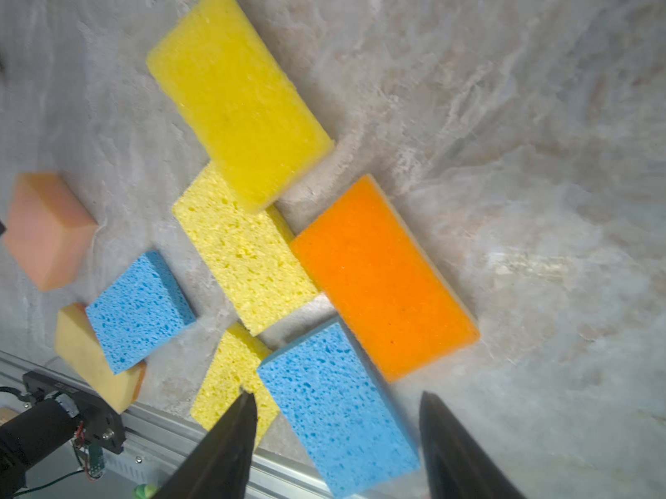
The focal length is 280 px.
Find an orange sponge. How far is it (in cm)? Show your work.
Location: (359, 253)
Endpoints: (328, 209), (435, 359)
Size in the image = sqrt((435 - 328)**2 + (359 - 209)**2) = 184 px
Actual size ~ 11.3 cm
Distance from the camera = focal length * actual size / size in the image = 280 * 11.3 / 184 = 17.2 cm
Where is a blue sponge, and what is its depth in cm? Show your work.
Location: (337, 408)
Endpoints: (299, 438), (382, 389)
Size in the image = sqrt((382 - 299)**2 + (438 - 389)**2) = 96 px
Actual size ~ 7.7 cm
Distance from the camera = focal length * actual size / size in the image = 280 * 7.7 / 96 = 22.5 cm
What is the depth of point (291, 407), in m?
0.22
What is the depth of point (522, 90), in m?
0.15
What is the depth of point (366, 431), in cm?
21.0
